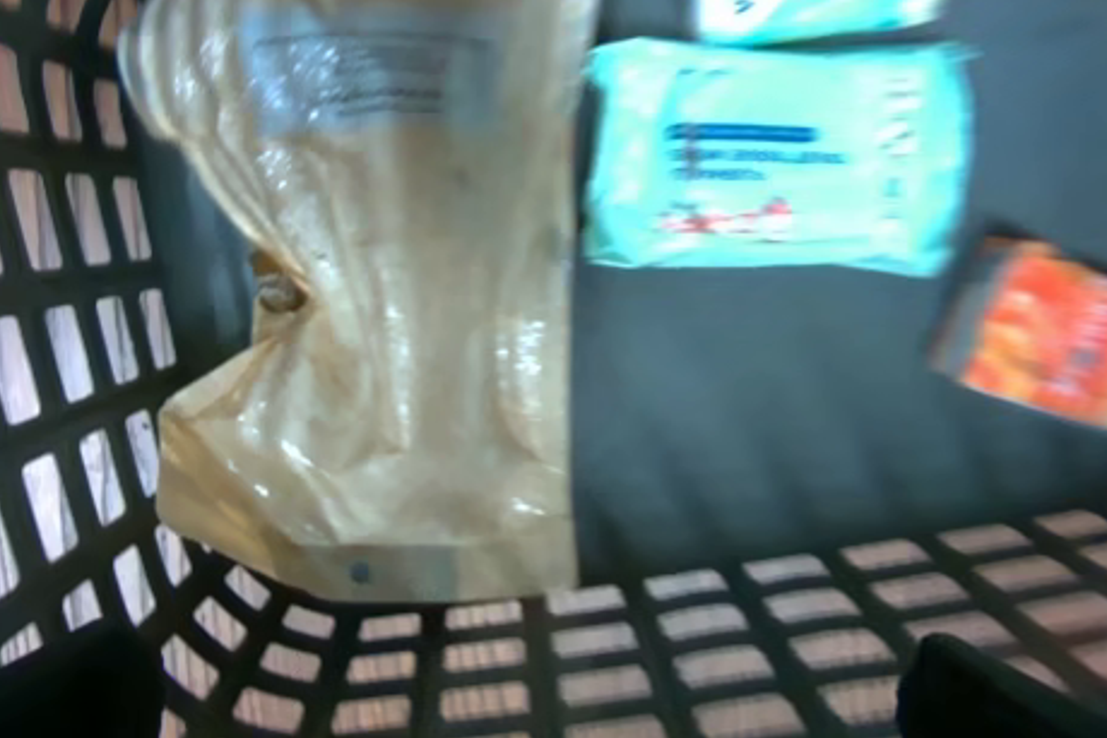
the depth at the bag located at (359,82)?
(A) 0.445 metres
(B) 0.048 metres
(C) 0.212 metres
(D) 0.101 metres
C

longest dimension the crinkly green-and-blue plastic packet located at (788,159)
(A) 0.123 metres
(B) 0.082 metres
A

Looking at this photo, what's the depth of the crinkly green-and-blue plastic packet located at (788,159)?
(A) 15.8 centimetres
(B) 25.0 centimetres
B

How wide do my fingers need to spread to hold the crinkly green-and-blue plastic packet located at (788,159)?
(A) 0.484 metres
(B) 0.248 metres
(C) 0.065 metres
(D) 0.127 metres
C

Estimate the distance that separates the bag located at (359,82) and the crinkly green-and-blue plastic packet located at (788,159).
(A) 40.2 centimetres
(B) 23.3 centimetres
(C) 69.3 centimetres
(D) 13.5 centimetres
D

